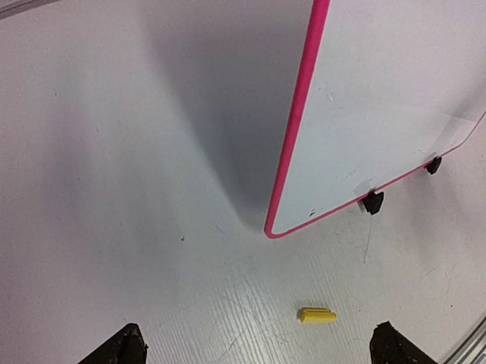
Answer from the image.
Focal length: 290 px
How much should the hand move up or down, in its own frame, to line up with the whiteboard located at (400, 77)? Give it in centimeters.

9 centimeters up

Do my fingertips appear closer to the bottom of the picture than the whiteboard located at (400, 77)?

yes

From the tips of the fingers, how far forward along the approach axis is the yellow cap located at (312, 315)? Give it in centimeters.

about 14 centimeters

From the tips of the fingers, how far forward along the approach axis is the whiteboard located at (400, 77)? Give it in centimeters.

about 13 centimeters

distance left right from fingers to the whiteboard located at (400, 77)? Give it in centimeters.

10 centimeters right

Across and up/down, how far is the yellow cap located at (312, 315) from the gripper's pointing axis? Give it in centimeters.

5 centimeters right, then 15 centimeters down

